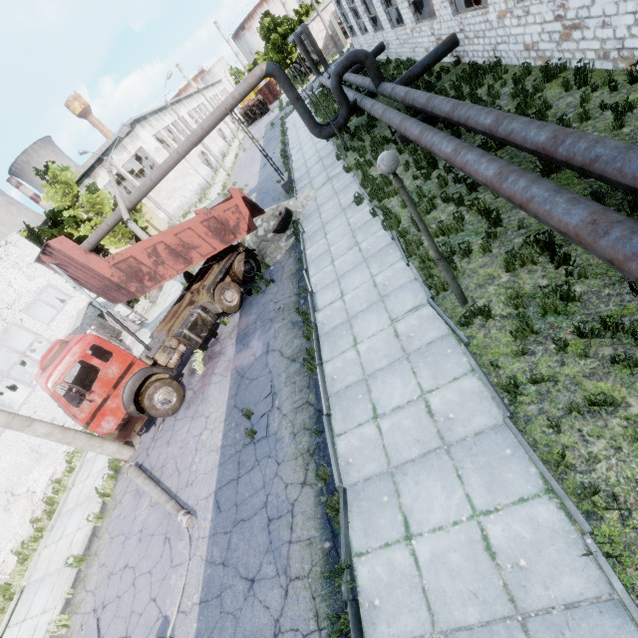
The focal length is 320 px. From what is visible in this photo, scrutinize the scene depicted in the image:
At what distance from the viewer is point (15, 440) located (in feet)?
43.5

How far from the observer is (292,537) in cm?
570

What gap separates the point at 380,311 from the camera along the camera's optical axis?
7.86 meters

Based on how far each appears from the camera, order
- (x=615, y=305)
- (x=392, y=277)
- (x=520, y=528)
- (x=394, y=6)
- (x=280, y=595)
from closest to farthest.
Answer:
(x=520, y=528)
(x=615, y=305)
(x=280, y=595)
(x=392, y=277)
(x=394, y=6)

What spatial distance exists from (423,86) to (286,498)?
17.9 metres

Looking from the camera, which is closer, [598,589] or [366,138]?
[598,589]

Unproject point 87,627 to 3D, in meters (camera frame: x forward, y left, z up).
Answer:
(7.43, 5.40, -7.18)

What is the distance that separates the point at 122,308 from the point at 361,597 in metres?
22.1

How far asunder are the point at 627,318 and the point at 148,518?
11.2 metres

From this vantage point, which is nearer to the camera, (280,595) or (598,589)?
(598,589)

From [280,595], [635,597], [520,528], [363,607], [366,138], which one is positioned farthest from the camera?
[366,138]

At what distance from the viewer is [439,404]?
554 centimetres

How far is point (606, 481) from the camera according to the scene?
12.3ft

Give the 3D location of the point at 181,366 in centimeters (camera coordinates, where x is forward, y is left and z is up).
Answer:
(1309, 563, -194)

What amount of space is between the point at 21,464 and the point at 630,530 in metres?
18.6

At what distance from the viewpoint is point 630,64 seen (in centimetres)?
754

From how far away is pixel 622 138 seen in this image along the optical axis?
21.6 ft

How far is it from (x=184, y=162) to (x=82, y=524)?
3968cm

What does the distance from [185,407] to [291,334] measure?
4.66 metres

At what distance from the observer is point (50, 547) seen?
10.7 meters

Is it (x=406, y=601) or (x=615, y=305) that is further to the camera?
(x=615, y=305)

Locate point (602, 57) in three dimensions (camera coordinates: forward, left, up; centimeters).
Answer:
(809, -719, 663)

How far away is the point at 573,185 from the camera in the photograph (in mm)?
6598
